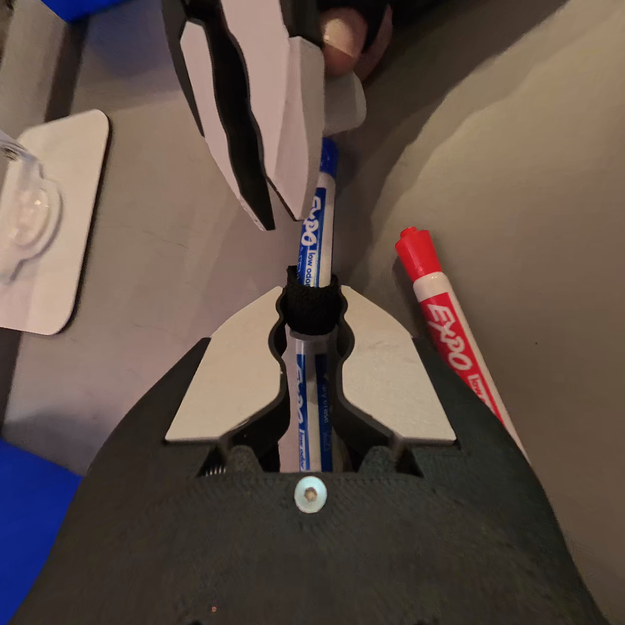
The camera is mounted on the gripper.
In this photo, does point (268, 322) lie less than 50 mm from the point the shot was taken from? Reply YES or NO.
NO
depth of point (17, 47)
From the viewpoint of this photo, point (17, 47) is 349 mm away.
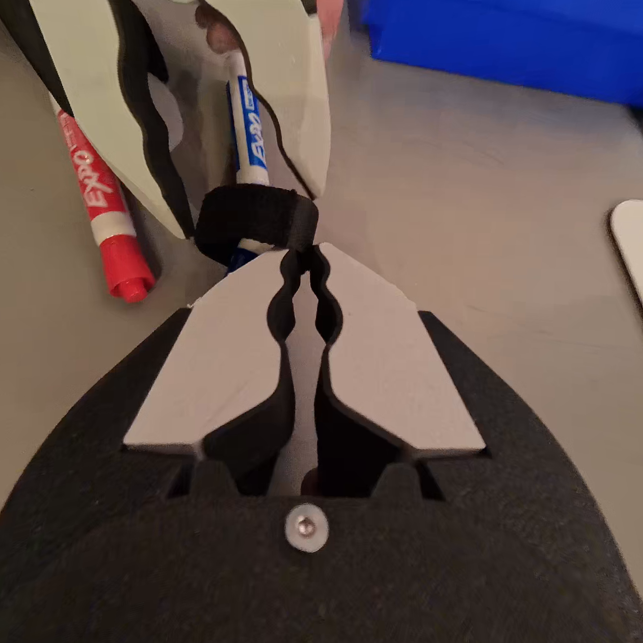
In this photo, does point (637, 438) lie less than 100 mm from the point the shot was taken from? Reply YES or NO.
NO
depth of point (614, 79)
From the viewpoint of this photo, point (614, 79) is 273 mm away.
